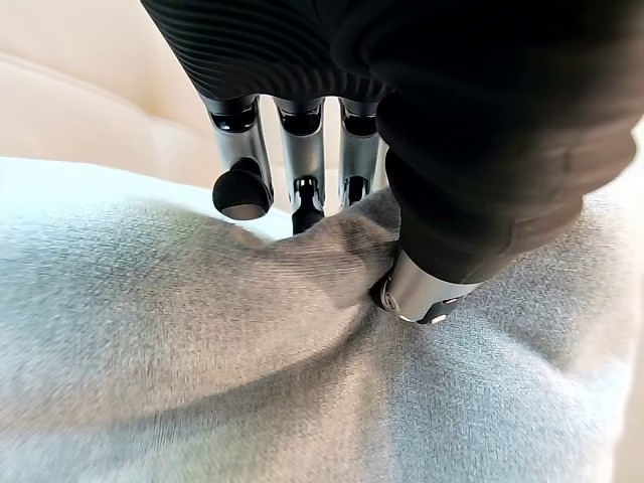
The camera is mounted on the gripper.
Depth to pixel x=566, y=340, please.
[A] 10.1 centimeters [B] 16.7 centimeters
A
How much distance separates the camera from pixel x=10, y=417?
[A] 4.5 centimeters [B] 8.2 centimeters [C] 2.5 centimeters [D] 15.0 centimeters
B
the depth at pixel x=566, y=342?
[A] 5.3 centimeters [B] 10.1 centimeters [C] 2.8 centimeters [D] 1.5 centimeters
B
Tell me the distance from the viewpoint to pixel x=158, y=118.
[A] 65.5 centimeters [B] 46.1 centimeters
B
